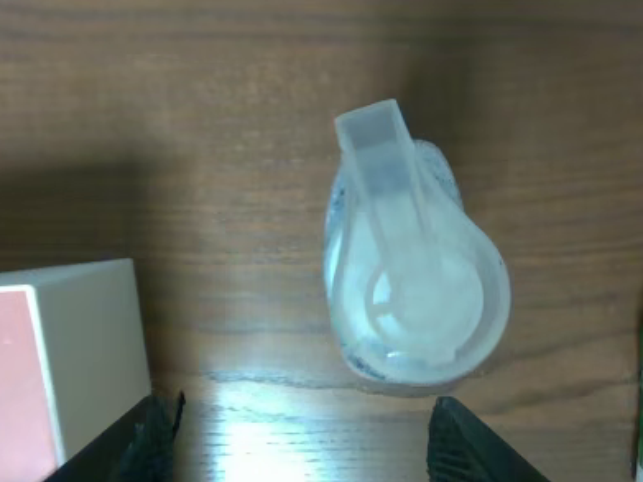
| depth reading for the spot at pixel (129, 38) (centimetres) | 27 |
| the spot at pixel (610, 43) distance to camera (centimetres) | 26 |
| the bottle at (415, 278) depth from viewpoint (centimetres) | 10 |
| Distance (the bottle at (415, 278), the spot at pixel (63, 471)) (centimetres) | 7 |
